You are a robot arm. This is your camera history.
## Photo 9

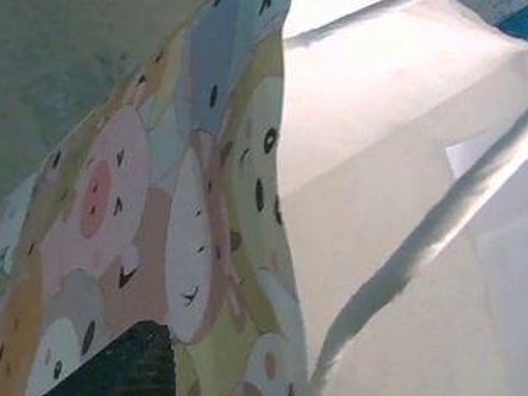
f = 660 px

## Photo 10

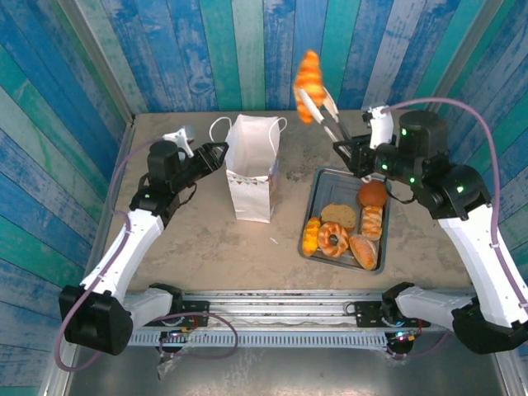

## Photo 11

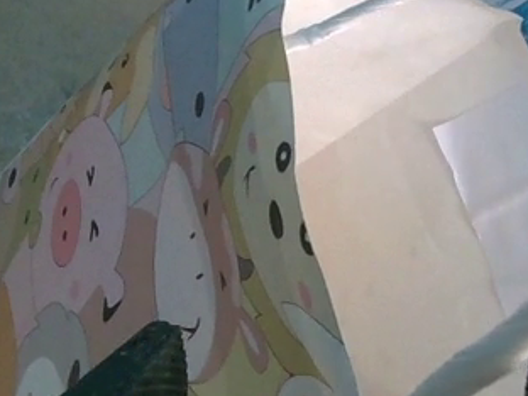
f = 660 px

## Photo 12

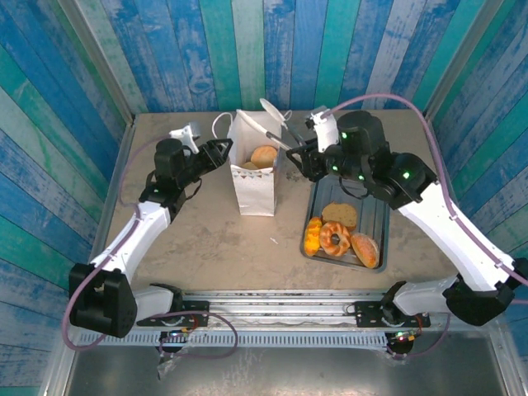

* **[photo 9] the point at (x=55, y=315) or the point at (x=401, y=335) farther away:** The point at (x=401, y=335)
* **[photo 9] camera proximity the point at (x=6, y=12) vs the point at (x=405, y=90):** The point at (x=405, y=90)
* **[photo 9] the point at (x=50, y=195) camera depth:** 28 cm
